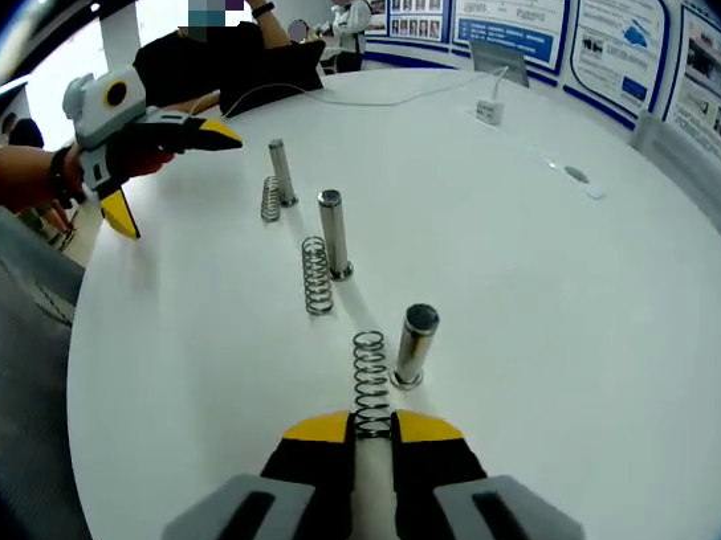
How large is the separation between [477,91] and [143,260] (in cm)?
71.7

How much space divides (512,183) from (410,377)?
0.23 meters

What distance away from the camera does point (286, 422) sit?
0.12 meters

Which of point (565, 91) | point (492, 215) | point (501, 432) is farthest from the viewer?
point (565, 91)

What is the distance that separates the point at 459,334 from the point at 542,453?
8.3 cm

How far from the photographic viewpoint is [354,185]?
241 mm

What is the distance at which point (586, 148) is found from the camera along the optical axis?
350 millimetres

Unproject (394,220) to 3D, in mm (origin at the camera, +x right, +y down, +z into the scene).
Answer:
(25, -38, 208)

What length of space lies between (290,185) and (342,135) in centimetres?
14.9

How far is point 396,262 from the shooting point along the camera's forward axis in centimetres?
18.0

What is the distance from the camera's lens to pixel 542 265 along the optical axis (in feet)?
0.57

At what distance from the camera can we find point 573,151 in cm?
32.8

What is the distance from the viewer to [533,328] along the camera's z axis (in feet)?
0.47

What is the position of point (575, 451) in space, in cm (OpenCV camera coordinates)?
(11.3, 9.6, 9.0)

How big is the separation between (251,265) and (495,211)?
0.650 ft

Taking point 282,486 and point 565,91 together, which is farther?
point 565,91

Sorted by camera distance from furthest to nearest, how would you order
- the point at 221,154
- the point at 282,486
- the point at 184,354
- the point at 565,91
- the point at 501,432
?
1. the point at 565,91
2. the point at 221,154
3. the point at 184,354
4. the point at 501,432
5. the point at 282,486

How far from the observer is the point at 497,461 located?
97 millimetres

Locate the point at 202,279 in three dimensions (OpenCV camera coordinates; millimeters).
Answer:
(-114, 6, 179)

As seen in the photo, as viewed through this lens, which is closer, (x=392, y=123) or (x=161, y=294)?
(x=161, y=294)

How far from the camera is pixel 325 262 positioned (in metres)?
0.18

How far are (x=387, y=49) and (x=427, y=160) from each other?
3.76 m
